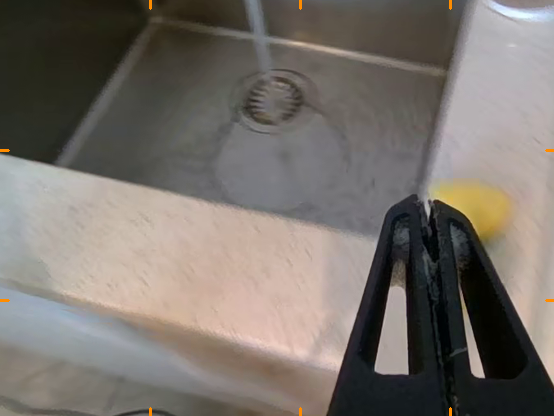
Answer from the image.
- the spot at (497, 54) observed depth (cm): 49
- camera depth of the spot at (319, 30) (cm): 75
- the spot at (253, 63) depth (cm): 84
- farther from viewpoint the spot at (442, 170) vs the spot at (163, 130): spot at (163, 130)
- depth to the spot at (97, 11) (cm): 78
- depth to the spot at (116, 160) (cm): 77
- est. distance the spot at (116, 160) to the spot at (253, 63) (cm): 25
